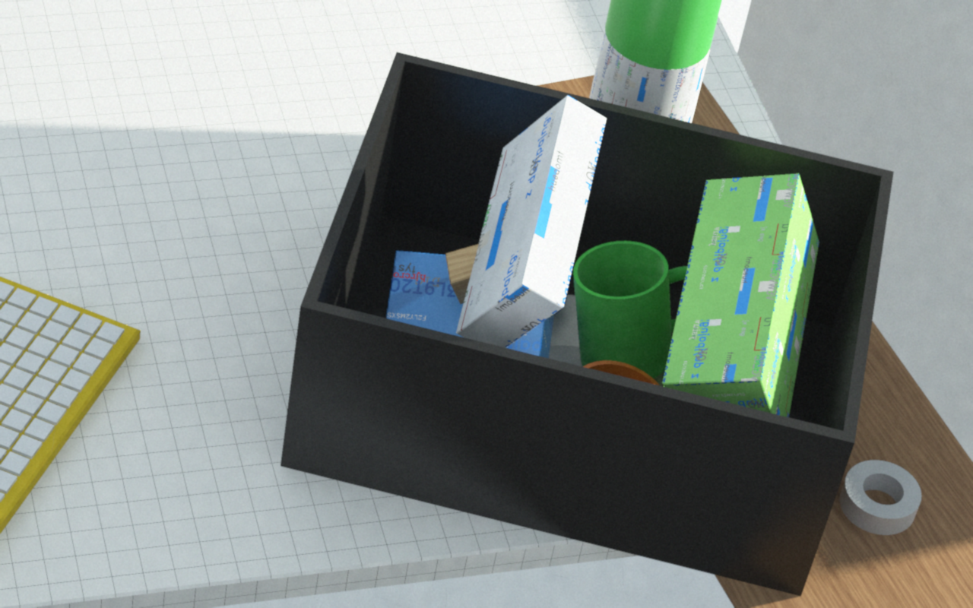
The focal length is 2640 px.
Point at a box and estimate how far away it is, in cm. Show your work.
Pixel: (532, 226)
Opposite edges: (502, 347), (566, 96)
Size in the image = sqrt((566 - 502)^2 + (347 - 96)^2) = 259 px
Physical size ≈ 19.4 cm
Distance from the camera = focal length * physical size / size in the image = 2640 * 19.4 / 259 = 197.7 cm
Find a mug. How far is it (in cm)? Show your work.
Pixel: (625, 305)
Opposite edges: (614, 360), (635, 242)
Size in the image = sqrt((635 - 614)^2 + (360 - 242)^2) = 120 px
Physical size ≈ 9.4 cm
Distance from the camera = focal length * physical size / size in the image = 2640 * 9.4 / 120 = 206.8 cm
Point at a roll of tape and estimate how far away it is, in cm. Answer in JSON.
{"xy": [873, 511], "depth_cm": 200.7}
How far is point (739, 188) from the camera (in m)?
2.02
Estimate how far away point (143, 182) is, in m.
2.18
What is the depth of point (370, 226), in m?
2.12
